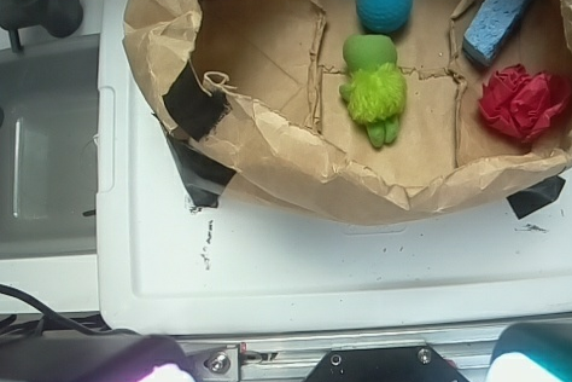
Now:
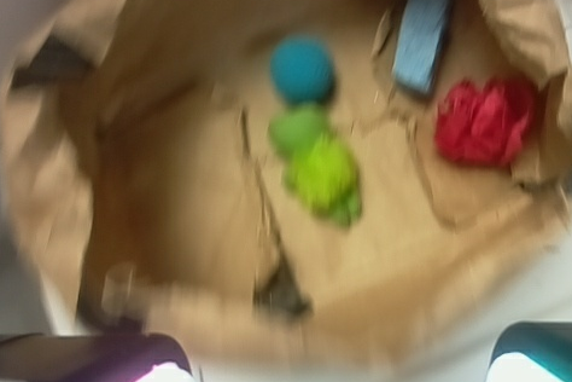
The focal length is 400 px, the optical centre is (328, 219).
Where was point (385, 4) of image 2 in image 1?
out of view
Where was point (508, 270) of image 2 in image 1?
[514, 174]
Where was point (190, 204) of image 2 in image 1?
[254, 82]
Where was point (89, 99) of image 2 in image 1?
out of view
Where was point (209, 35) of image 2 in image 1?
out of view
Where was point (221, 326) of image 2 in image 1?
[285, 137]
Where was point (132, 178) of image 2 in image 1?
[213, 42]
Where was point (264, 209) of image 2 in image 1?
[316, 109]
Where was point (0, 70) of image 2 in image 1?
out of view
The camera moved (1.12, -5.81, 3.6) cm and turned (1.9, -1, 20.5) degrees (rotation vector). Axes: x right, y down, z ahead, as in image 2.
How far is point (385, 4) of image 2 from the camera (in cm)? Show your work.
In image 1: out of view, so can't triangulate
Depth ~ 26.6 cm
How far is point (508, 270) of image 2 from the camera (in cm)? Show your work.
In image 1: (514, 174)
Lens distortion: small
Corrected for the turn = (514, 174) rotated by (-1.9, 1, -20.5) degrees = (496, 123)
Shift in y = 123 - 270 = -147 px
Pixels from centre = 123 - 219 = -96 px
Depth = (focal length * move down - pixels from centre * move ahead) / shift = (400 * (-5.81) - (-96) * 3.6) / (-147) = (-2324 - (-345.6)) / (-147) = -1978.4 / (-147) = 13.5 cm
